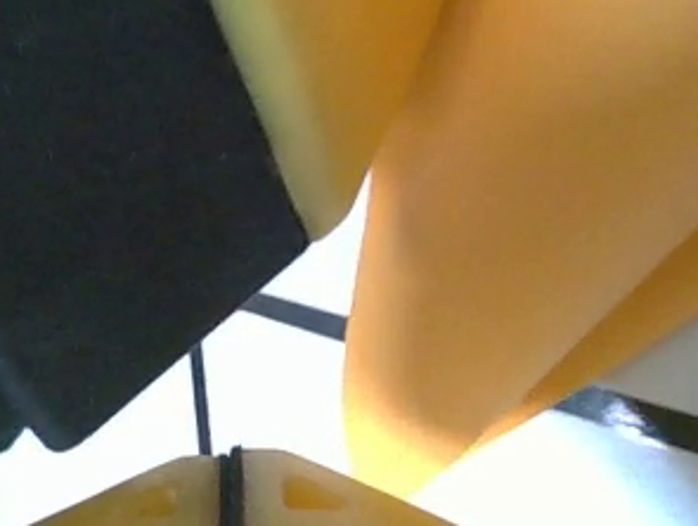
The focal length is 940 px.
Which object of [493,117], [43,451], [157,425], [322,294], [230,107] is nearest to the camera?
[230,107]

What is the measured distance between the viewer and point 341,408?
0.428ft

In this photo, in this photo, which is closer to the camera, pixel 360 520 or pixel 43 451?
pixel 360 520

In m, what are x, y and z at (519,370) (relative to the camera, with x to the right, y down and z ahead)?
(0.018, 0.011, 0.106)

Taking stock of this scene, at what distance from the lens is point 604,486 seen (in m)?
0.11

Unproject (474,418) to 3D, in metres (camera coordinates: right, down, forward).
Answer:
(0.014, 0.017, 0.111)

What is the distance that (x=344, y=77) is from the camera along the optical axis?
8.1 cm

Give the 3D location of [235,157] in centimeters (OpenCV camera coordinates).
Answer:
(-1.0, -0.9, 7.8)

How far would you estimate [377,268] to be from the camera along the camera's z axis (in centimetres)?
11.7

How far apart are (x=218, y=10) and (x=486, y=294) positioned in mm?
50

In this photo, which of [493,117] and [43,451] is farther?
[43,451]

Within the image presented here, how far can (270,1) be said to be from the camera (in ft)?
0.23

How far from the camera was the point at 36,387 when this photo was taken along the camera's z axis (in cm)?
8.4

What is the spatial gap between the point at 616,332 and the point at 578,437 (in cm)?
1.5

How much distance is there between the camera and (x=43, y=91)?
65mm

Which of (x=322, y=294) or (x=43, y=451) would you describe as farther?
(x=43, y=451)

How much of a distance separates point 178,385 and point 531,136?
0.09 metres

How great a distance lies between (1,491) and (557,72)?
193mm

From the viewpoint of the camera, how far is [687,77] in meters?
0.09

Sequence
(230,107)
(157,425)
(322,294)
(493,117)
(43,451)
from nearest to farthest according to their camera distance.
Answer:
(230,107) < (493,117) < (322,294) < (157,425) < (43,451)

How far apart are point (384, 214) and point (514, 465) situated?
0.03m

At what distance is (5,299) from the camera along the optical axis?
0.252ft
